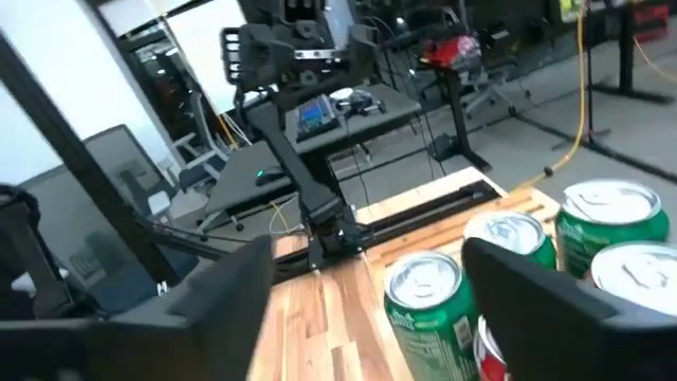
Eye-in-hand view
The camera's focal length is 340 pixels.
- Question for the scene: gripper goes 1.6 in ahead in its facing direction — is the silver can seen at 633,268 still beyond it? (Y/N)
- Y
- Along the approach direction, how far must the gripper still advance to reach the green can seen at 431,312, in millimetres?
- 84 mm
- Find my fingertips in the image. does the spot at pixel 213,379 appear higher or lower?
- lower
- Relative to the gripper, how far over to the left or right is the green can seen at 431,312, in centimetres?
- 4.5 cm to the right
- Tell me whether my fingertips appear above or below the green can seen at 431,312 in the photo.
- above
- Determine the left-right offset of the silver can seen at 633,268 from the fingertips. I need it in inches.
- 5.9 in to the right
